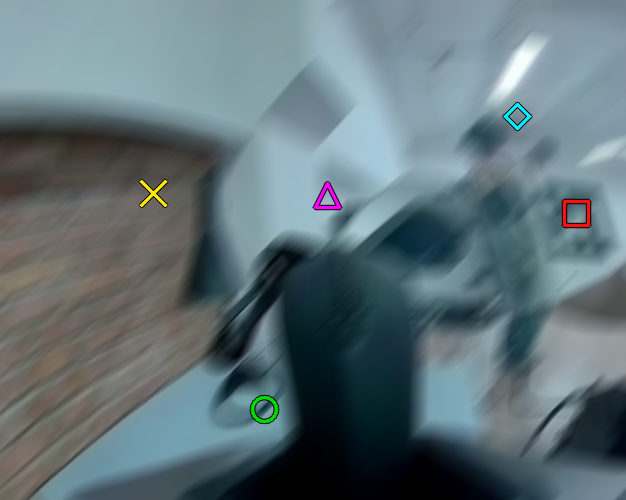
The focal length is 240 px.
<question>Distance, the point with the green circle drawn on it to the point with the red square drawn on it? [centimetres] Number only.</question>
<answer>59</answer>
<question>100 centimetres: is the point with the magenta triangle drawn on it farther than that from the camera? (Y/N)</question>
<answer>Y.</answer>
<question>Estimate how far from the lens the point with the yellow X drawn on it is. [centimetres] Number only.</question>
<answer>64</answer>
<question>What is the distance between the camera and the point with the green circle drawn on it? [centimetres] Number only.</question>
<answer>46</answer>
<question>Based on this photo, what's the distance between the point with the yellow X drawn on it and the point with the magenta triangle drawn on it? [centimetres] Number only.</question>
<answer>116</answer>
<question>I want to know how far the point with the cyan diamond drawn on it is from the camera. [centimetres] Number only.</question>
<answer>310</answer>
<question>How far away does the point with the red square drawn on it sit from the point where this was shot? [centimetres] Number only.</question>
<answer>11</answer>
